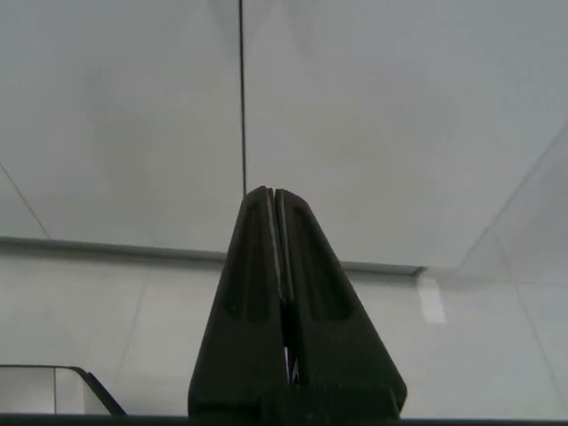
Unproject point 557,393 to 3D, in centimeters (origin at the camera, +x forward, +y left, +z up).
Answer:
(77.5, -50.5, -33.6)

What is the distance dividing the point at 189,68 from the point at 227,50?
53 mm

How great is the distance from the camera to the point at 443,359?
782 mm

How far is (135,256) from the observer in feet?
2.774

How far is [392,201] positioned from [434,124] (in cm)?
15.6

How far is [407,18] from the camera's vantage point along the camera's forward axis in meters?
0.433

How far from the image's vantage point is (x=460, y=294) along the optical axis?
2.902 ft

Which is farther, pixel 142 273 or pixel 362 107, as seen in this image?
pixel 142 273

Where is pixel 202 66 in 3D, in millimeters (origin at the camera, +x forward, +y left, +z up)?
(469, 99, 179)

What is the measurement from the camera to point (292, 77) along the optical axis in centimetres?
48.7

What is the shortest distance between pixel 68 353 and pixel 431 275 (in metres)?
0.773

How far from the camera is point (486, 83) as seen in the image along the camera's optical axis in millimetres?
495

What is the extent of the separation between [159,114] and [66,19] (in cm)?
15.2

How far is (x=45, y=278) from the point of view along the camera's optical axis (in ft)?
2.599

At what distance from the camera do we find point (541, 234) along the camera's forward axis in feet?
3.318

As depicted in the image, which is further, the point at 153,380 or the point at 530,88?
the point at 153,380

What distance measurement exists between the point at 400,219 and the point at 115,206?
0.498 m

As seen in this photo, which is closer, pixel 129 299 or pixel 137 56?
pixel 137 56

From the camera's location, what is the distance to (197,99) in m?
0.504

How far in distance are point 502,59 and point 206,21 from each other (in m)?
0.342

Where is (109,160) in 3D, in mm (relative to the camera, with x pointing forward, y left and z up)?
(579, 270, 81)
